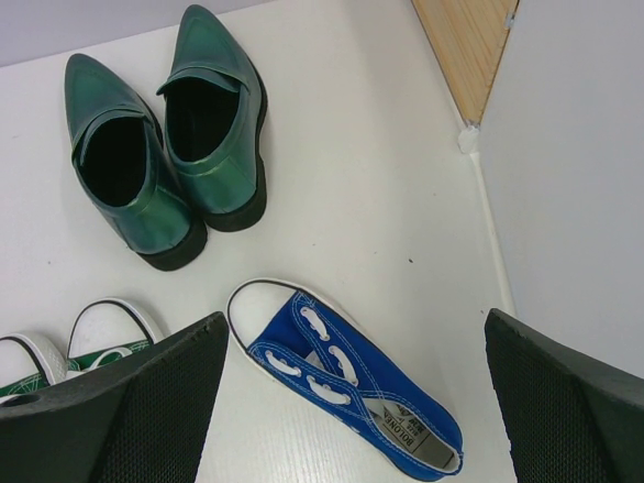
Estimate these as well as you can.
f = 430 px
- Would a leftward sideways sweep of the gripper, in the camera's view, be the direction that could clip the shoe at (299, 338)?
- yes
- Reading the objects left to right like words in a sentence, does the shoe come after or before the green white-toed sneaker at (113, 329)?
- after
- Is it false that the green white-toed sneaker sits right of the photo's centre?
- yes
